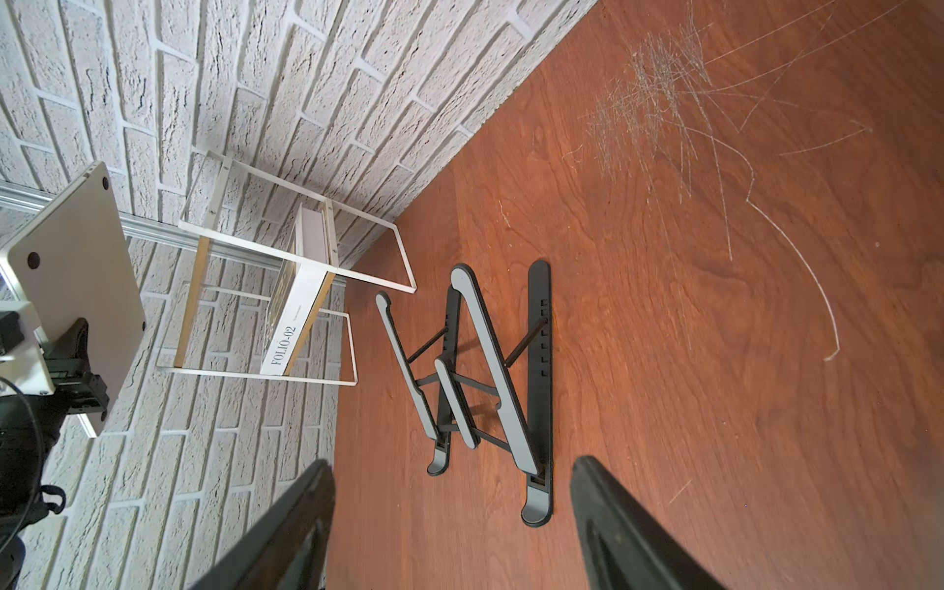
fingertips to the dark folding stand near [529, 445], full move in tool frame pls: 2.8 inches to the right, 7.3 inches down, 6.5 inches forward
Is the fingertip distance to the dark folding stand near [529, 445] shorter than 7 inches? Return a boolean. False
